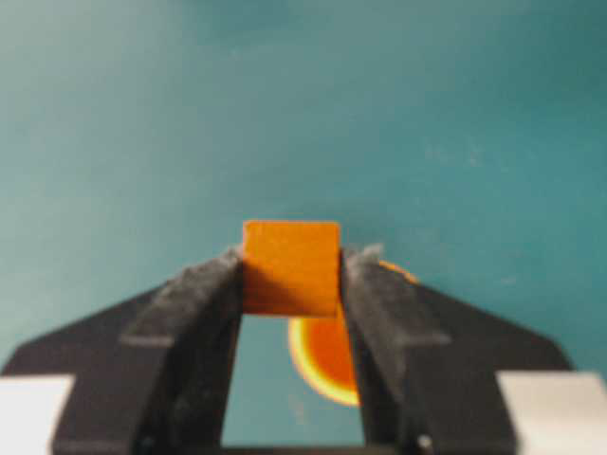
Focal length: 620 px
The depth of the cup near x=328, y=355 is 0.290 metres.
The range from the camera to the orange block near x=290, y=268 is 0.142 metres.
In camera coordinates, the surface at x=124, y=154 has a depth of 0.341 metres.
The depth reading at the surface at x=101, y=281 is 0.324 metres.
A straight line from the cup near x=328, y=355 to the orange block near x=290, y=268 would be 0.157 metres long.
